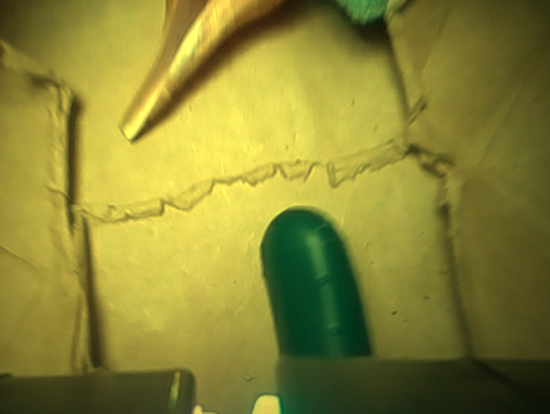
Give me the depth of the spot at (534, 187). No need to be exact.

15 centimeters.

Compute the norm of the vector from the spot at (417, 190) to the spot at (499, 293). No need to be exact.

3 centimeters.

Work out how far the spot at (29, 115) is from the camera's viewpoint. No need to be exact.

15 centimeters.

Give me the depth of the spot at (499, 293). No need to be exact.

14 centimeters.

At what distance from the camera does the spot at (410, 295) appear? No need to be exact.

15 centimeters.

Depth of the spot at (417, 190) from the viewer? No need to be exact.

15 centimeters.

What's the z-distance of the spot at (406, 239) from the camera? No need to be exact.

15 centimeters.

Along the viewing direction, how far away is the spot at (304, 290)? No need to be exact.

13 centimeters.

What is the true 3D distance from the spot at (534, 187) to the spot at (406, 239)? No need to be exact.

4 centimeters.

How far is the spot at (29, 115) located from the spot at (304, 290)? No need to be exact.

10 centimeters.

